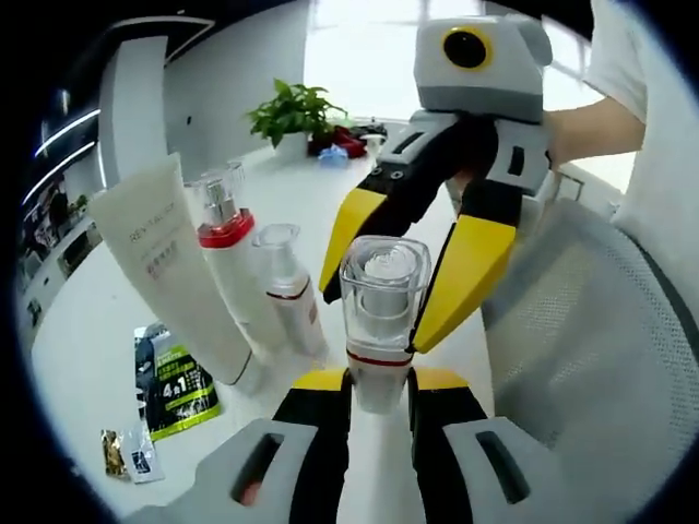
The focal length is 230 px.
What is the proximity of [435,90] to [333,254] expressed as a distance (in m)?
0.115

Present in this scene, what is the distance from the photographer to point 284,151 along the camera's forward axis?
79.8 centimetres

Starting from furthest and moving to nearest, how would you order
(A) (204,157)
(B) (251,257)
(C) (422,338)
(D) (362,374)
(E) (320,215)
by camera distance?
(A) (204,157) → (E) (320,215) → (B) (251,257) → (D) (362,374) → (C) (422,338)

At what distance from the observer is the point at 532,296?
0.201 meters

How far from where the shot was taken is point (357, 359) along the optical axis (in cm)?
8.8

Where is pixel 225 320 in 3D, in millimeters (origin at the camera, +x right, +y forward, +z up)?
(-100, 133, -35)

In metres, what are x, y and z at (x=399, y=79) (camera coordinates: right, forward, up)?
(0.252, 1.567, 1.733)

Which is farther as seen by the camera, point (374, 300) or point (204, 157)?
point (204, 157)

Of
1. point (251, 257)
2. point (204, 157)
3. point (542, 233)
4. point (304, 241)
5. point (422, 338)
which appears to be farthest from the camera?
point (204, 157)

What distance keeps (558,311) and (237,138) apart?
2.923 metres

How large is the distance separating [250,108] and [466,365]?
2785 mm

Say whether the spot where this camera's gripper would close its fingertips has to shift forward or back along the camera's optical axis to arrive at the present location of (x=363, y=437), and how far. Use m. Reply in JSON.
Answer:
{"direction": "forward", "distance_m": 0.019}

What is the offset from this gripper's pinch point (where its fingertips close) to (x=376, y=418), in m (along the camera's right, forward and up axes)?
(0.006, 0.032, -0.068)

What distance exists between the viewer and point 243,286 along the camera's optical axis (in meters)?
0.149

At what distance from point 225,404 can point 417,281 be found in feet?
0.656

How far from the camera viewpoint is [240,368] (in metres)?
0.145

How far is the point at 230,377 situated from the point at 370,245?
0.485ft

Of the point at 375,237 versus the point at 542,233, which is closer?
the point at 375,237

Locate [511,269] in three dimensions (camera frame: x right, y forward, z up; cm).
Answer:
(16.4, 23.6, 0.0)

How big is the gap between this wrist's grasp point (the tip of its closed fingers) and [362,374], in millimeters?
30

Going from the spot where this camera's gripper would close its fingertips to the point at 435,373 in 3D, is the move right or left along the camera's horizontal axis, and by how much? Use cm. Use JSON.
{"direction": "right", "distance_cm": 3.2}

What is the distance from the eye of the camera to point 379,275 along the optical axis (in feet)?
0.232

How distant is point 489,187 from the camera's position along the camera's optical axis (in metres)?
0.079

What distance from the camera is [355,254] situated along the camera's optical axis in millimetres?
77

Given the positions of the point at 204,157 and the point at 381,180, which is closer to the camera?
the point at 381,180

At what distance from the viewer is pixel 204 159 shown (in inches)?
82.72

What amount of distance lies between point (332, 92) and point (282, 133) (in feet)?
5.020
